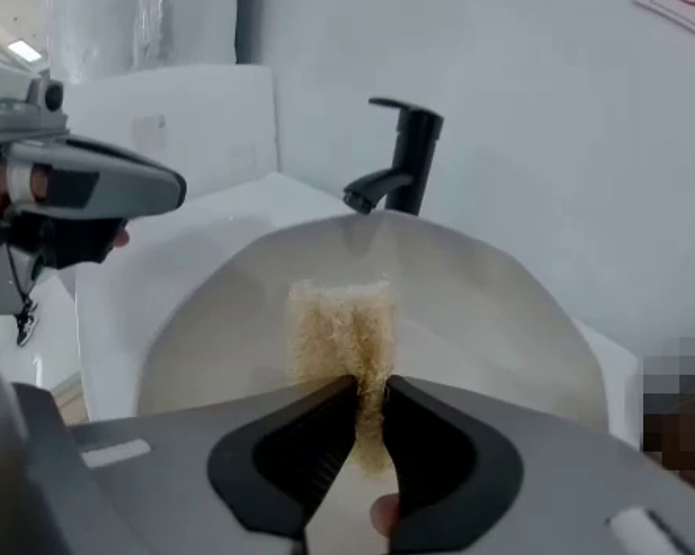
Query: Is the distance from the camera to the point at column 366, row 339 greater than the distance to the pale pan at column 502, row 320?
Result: No.
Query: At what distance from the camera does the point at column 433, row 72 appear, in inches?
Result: Approximately 8.8 in.
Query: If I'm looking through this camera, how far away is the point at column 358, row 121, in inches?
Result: Approximately 13.0 in.
